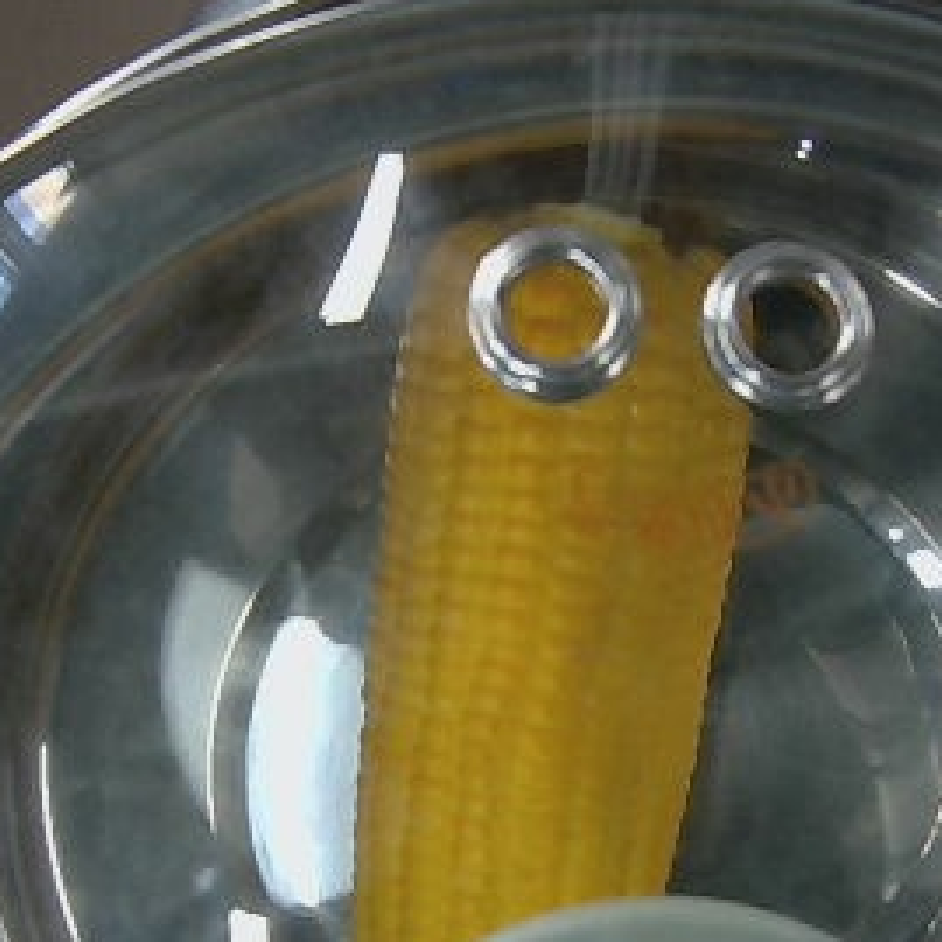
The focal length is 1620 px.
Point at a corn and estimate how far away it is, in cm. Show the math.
Pixel: (562, 534)
Edge pixels: (376, 607), (711, 638)
Span in the image = sqrt((711 - 376)^2 + (638 - 607)^2) = 336 px
Physical span ≈ 4.7 cm
Depth = focal length * physical span / span in the image = 1620 * 4.7 / 336 = 22.7 cm
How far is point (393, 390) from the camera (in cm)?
22.4
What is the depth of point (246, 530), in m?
0.250
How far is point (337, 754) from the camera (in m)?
0.273
